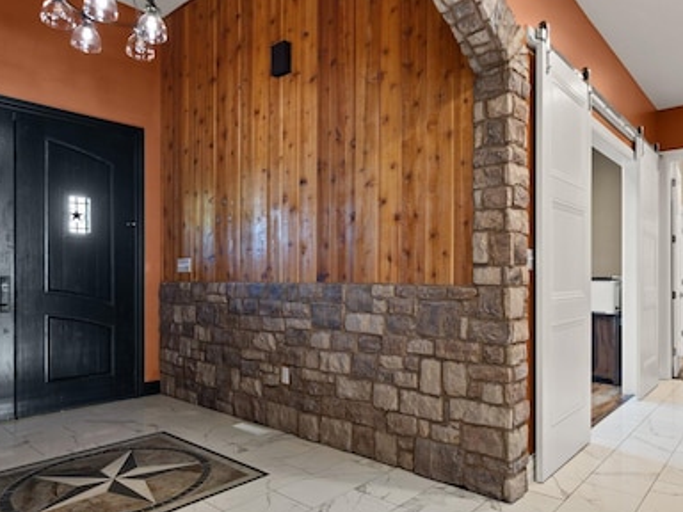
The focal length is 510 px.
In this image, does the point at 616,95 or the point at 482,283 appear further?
the point at 616,95

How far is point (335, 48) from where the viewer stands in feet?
10.9

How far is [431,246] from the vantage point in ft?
9.05

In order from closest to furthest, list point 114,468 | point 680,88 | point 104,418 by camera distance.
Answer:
point 114,468
point 104,418
point 680,88

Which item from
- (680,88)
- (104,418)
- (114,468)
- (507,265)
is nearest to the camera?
(507,265)

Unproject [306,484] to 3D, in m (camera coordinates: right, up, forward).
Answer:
(-0.18, -1.20, 2.62)

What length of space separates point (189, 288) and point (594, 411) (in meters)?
3.56

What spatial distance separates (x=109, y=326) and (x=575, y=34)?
14.2ft

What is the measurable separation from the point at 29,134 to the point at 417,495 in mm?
3884

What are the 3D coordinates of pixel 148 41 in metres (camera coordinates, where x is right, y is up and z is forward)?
(-1.16, 1.30, 3.31)

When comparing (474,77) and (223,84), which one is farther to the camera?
(223,84)

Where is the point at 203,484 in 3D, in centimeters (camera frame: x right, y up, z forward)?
(-72, -120, 265)

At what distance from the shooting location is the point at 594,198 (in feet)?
19.2

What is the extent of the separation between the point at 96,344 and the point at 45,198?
1.25 m

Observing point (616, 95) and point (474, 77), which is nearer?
point (474, 77)

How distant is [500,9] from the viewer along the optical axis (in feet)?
7.91

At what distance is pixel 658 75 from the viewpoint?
4725 millimetres

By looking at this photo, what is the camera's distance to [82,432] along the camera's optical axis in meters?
3.60

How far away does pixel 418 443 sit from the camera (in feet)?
8.89

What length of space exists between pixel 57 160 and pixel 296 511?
3.46 metres

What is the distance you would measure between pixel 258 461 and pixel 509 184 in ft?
6.89

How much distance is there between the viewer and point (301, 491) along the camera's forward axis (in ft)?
8.31

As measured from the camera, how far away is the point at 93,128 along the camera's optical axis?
4537 millimetres
